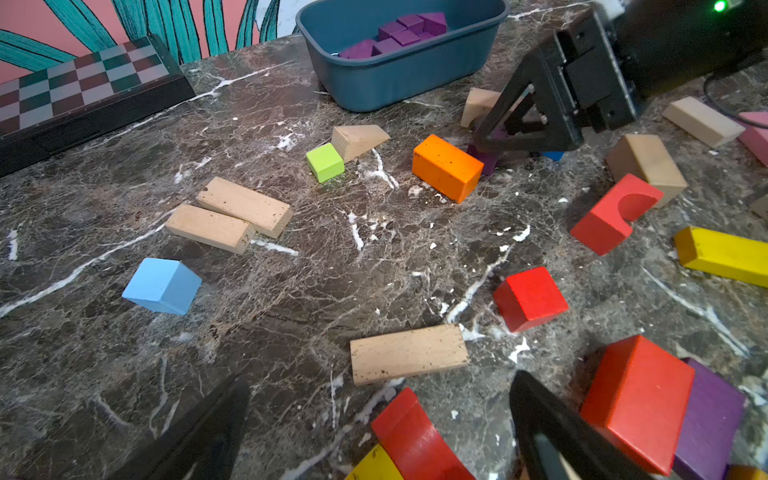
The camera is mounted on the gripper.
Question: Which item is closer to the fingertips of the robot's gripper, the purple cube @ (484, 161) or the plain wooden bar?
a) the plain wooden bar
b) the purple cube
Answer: a

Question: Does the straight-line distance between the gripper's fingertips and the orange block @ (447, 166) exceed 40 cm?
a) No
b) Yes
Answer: a

